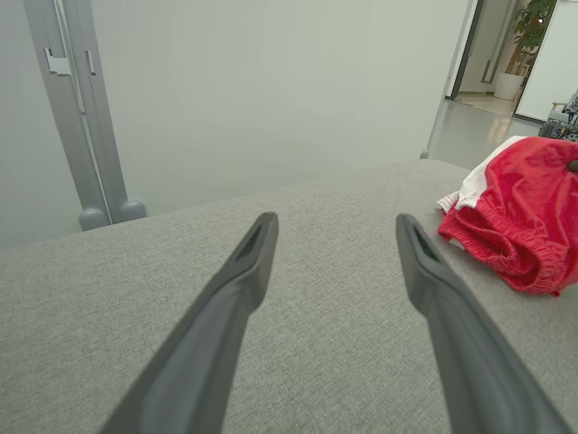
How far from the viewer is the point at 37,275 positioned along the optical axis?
25.0cm

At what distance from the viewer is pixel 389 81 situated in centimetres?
80.2

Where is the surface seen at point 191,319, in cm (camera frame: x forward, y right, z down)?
(6.9, -2.1, 2.3)

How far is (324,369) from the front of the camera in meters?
0.18

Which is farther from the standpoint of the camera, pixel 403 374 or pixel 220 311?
pixel 403 374

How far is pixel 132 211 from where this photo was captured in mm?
610

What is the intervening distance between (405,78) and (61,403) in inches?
37.72

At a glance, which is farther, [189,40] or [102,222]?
[102,222]

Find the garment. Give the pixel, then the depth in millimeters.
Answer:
(537, 217), 249 millimeters

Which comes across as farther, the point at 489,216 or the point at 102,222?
the point at 102,222

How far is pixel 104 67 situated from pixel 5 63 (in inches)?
4.71

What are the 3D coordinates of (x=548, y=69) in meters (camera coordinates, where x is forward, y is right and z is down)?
(2.863, 2.929, -1.680)

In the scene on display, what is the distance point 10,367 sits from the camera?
180mm

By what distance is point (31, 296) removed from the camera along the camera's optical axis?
229mm

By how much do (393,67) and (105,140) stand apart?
0.71m

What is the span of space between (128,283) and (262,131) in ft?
1.65

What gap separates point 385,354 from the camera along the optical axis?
7.57 inches

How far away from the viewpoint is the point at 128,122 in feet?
1.76
